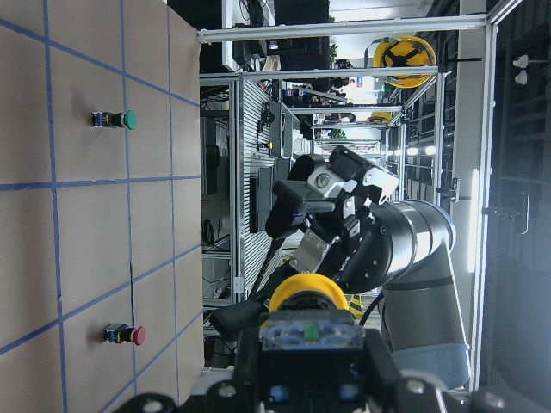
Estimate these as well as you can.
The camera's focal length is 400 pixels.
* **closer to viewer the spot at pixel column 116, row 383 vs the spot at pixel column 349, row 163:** spot at pixel column 349, row 163
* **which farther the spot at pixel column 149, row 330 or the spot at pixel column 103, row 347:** spot at pixel column 149, row 330
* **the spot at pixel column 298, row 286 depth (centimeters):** 19.5
